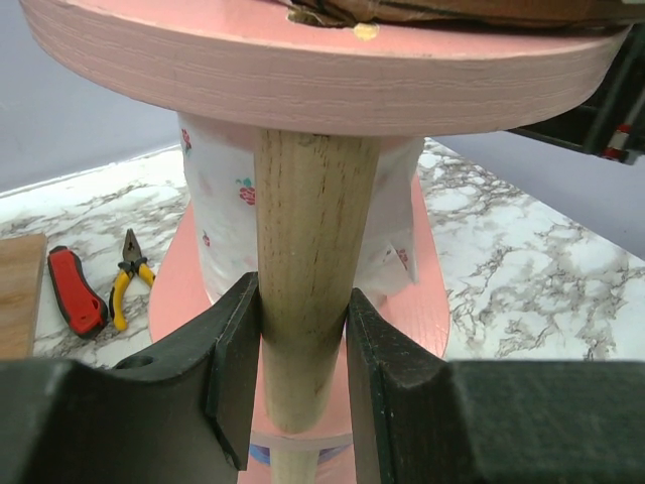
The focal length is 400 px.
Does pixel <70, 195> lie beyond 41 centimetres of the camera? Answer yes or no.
Yes
